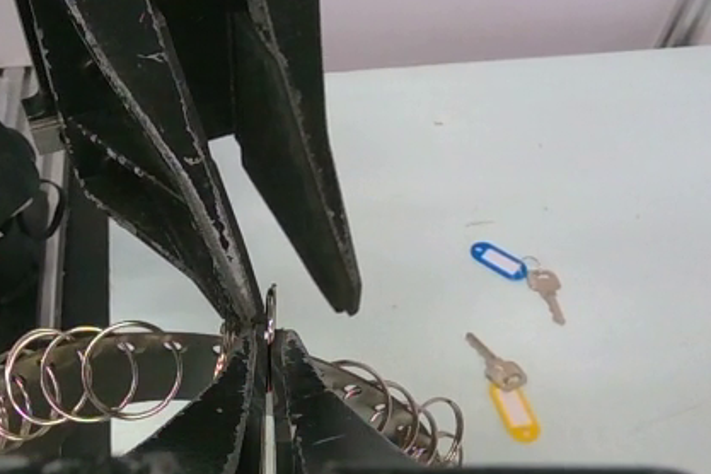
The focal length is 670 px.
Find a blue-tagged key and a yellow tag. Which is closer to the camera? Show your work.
Blue-tagged key: at (493, 256), depth ≈ 54.7 cm
Yellow tag: at (512, 404), depth ≈ 45.8 cm
Depths: 45.8 < 54.7
Answer: yellow tag
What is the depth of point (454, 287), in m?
0.53
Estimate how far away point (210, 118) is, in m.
0.18
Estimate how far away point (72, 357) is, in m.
0.16
